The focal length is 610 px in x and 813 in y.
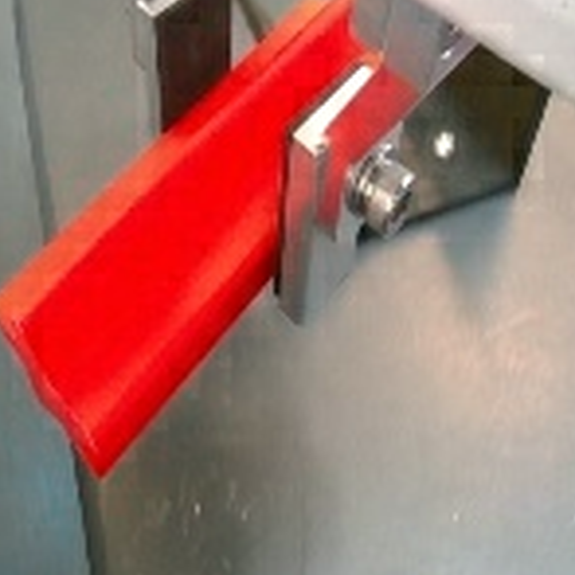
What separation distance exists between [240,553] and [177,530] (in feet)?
0.079

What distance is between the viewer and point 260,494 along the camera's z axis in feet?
0.746

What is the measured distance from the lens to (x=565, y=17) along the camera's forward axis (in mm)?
65

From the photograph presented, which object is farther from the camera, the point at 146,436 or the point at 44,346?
the point at 146,436

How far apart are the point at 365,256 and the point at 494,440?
84 millimetres

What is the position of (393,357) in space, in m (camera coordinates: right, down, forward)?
(0.044, 0.022, 0.261)

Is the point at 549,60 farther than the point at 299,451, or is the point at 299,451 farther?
the point at 299,451

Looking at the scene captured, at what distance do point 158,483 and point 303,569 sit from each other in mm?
60

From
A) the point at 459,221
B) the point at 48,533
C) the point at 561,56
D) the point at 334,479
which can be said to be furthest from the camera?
the point at 459,221

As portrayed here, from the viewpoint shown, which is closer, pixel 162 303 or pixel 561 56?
pixel 561 56

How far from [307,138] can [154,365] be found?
46mm

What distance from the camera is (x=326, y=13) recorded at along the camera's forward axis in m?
0.166

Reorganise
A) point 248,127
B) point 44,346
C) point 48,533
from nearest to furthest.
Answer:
point 44,346
point 248,127
point 48,533

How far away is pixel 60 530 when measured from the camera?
198 millimetres

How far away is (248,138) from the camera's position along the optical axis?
14.8 cm

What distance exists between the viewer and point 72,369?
0.120m

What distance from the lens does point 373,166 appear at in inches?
4.97

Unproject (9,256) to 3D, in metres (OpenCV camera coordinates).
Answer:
(-0.118, -0.010, 0.248)

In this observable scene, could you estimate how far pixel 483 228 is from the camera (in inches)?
11.81

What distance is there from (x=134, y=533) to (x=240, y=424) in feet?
0.172

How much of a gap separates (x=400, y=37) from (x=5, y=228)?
19.9cm

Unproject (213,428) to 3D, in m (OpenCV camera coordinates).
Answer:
(-0.030, 0.042, 0.240)

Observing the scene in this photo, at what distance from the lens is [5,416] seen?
20.5cm
